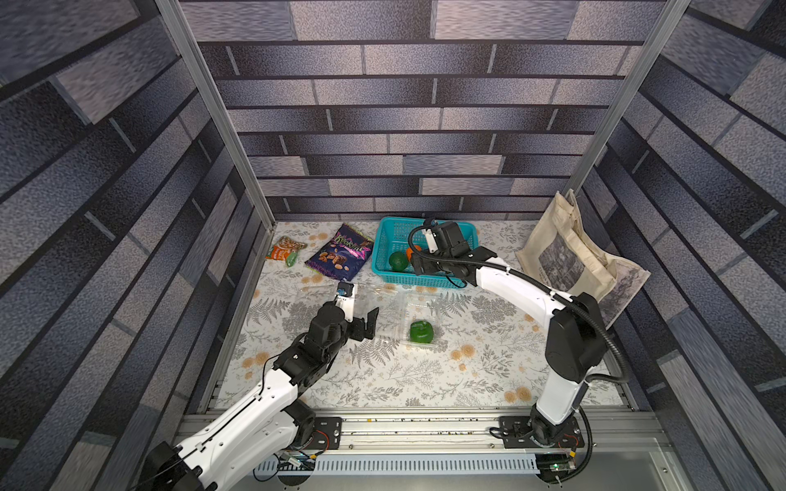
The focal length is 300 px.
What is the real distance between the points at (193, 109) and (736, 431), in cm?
146.7
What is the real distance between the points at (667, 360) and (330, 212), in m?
1.166
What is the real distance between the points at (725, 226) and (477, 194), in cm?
69.6
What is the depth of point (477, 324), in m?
0.952
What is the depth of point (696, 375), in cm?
67.3
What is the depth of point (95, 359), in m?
0.546
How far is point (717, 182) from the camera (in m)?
0.624
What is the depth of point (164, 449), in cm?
42.3
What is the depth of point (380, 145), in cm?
101.8
